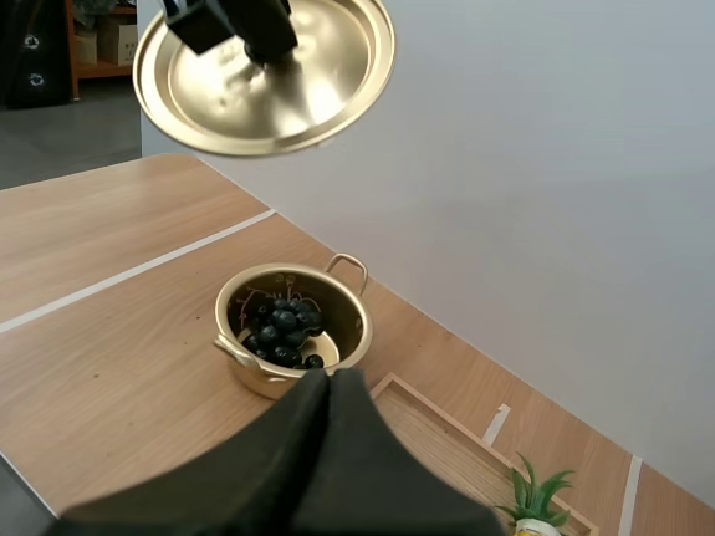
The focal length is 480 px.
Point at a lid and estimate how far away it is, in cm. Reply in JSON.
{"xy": [218, 102], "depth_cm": 31.3}
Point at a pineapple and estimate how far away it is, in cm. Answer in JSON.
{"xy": [536, 522], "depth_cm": 41.5}
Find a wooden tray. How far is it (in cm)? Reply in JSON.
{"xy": [439, 442], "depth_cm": 51.2}
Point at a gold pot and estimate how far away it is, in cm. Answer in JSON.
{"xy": [345, 340], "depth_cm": 56.6}
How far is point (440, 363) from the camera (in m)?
0.618
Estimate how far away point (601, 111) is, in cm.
47.0
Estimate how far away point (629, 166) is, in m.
0.474
